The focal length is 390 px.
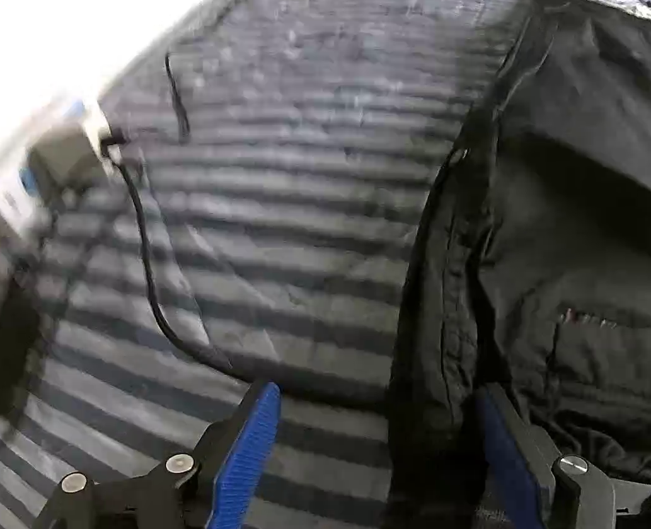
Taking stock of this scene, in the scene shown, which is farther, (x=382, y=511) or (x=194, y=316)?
(x=194, y=316)

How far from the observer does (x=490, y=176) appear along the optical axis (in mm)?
162

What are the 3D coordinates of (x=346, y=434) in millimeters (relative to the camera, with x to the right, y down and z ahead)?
(7, 64, 136)

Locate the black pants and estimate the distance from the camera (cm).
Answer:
(614, 245), 14.7 cm

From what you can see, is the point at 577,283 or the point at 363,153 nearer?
the point at 577,283

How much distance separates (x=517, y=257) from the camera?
152 millimetres

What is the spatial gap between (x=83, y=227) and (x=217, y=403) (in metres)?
0.16

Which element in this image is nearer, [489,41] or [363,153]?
[363,153]

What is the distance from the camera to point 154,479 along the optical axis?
6.8 cm

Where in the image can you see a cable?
(148,258)

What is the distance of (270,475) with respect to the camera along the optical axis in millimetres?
132

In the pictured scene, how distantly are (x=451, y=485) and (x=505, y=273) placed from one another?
0.296 ft

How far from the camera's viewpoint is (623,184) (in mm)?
154

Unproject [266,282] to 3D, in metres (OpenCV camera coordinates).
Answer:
(-0.028, 0.008, 0.179)

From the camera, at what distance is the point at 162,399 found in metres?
0.15

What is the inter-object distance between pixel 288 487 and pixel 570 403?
4.34 inches

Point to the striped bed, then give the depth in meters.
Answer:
[299, 208], 0.201 meters

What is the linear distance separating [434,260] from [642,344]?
3.83 inches

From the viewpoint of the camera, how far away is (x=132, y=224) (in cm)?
21.5

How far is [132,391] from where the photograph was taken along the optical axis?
0.16 m

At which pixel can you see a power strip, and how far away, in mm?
(59, 151), 225 mm
